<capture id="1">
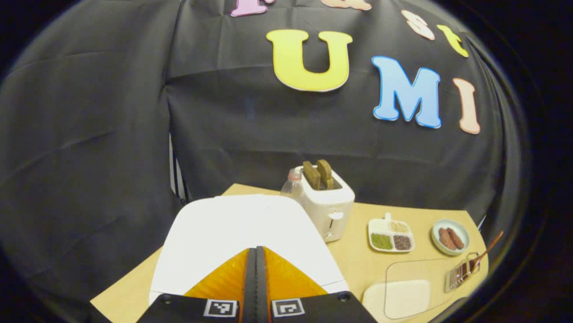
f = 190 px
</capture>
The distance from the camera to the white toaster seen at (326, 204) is 43.6 cm.
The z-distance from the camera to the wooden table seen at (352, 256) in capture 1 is 42.5 cm.
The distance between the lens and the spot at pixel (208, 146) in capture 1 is 82.1 cm.
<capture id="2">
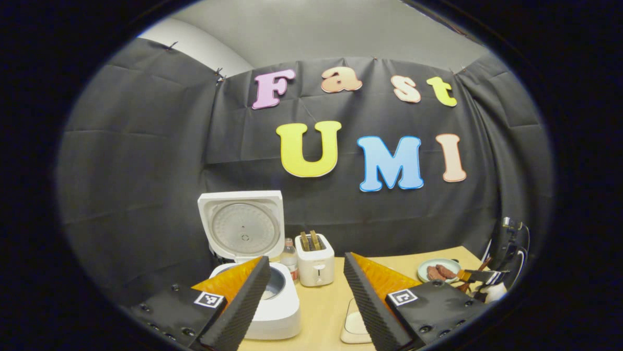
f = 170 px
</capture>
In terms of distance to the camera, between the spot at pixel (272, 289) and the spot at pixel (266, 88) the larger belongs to the spot at pixel (266, 88).
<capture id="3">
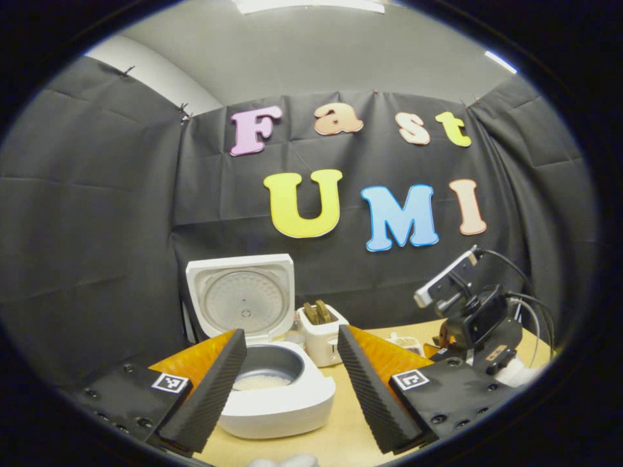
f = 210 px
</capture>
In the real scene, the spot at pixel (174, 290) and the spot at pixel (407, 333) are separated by 111.4 cm, point to point.
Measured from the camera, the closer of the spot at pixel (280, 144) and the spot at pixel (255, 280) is the spot at pixel (255, 280).
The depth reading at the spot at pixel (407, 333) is 68.9 cm.
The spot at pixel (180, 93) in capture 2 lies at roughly 70.1 cm from the camera.
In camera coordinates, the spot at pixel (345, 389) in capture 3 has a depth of 41.4 cm.
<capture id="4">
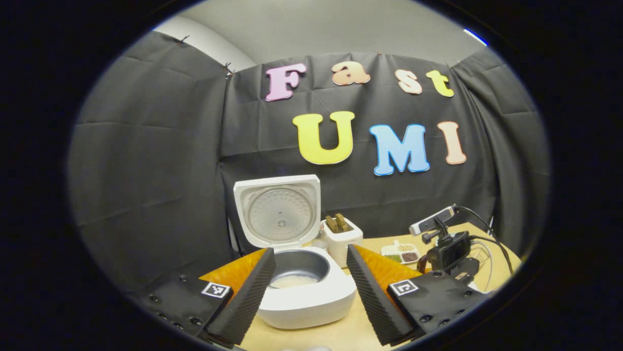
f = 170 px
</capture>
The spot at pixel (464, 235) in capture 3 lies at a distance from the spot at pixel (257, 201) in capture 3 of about 107.3 cm.
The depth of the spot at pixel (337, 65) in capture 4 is 88.5 cm.
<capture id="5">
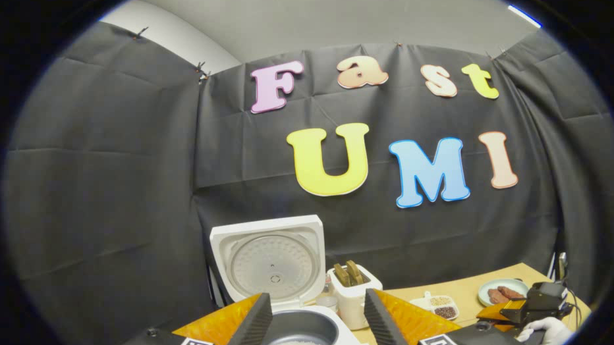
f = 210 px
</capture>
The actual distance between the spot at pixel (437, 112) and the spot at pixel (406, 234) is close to 67.7 cm.
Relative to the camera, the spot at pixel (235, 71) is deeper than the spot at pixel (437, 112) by 29.2 cm.
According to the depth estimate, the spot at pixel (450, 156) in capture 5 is 80.5 cm from the camera.
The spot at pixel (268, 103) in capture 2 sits 97.2 cm from the camera.
